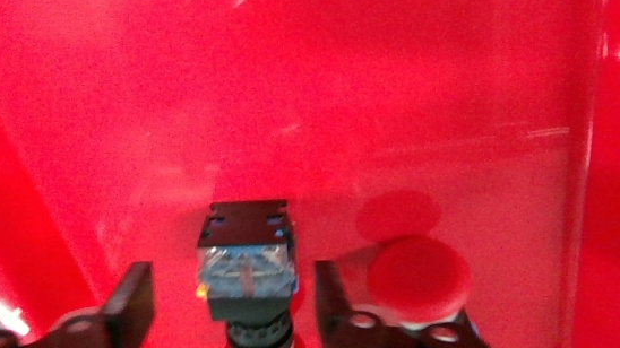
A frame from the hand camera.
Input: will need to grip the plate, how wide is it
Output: no plate in this image
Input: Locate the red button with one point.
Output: column 419, row 276
